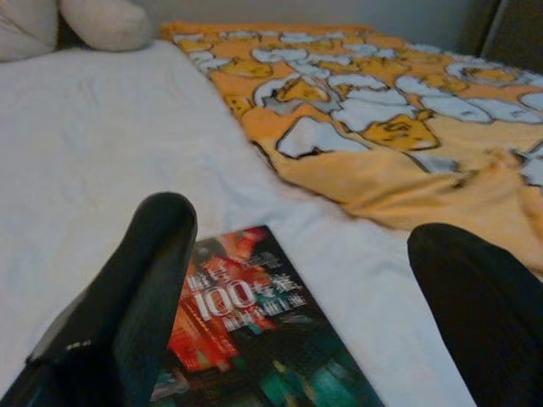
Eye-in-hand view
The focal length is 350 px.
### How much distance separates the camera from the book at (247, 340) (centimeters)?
about 24.1 centimeters

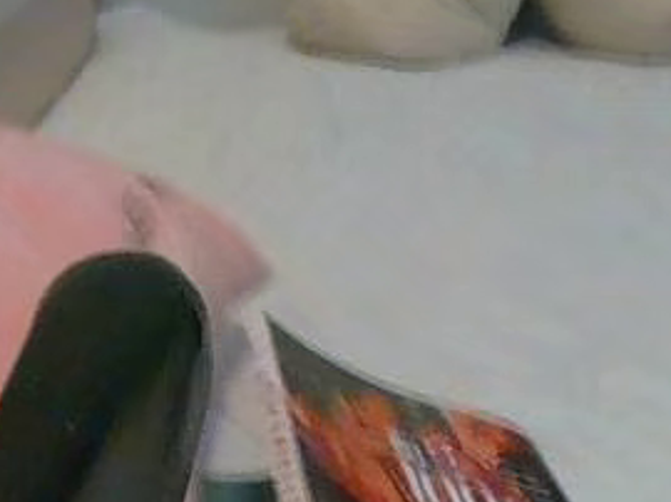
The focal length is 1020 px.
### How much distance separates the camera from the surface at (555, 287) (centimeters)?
about 59.9 centimeters

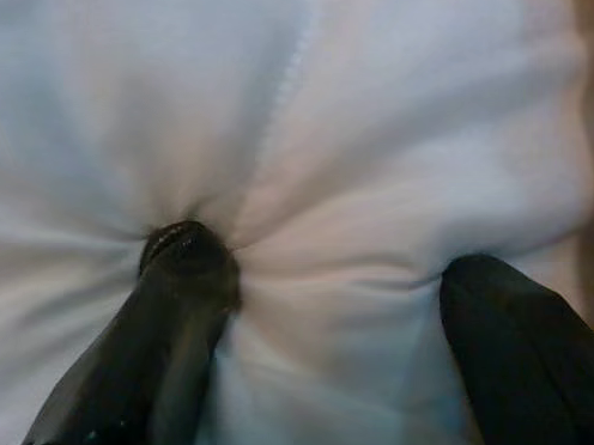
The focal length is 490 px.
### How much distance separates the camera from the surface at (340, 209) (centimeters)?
about 9.0 centimeters

